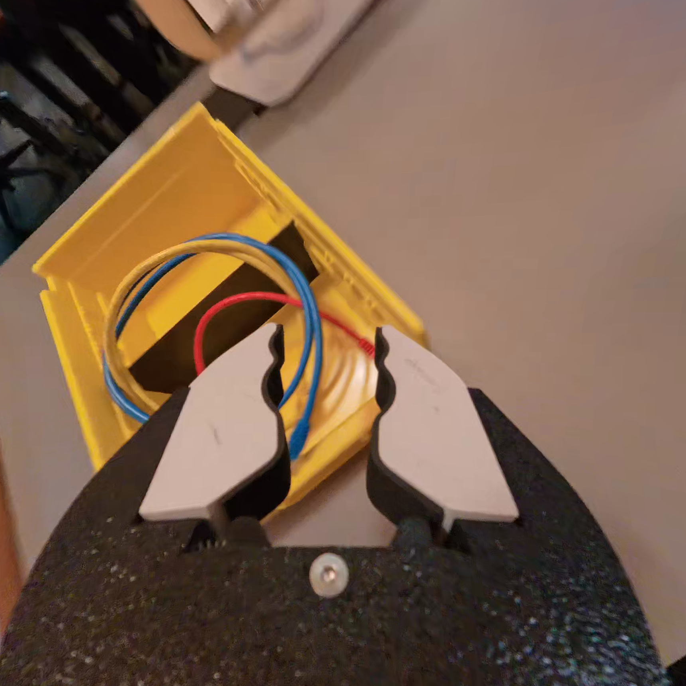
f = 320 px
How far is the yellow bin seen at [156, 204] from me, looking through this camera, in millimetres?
306 millimeters.
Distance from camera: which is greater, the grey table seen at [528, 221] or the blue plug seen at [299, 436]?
The grey table.
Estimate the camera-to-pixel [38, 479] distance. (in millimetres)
349 millimeters.
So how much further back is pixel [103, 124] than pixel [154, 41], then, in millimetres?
276 millimeters.
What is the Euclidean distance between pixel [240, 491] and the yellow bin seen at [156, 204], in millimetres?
332 millimeters.
